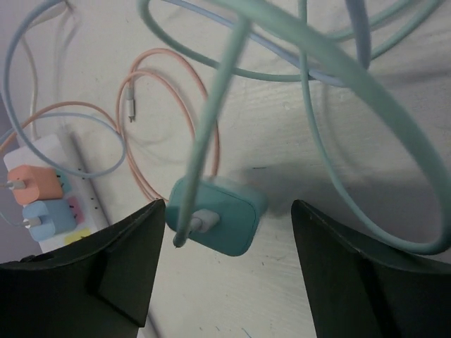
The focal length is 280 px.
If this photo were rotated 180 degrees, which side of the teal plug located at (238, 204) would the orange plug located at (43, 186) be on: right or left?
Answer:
right
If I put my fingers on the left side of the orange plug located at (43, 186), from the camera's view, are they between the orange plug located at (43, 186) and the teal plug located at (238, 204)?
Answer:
no
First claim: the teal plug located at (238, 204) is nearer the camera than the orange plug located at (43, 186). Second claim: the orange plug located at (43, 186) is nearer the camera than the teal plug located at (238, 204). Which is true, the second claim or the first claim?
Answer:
the first claim
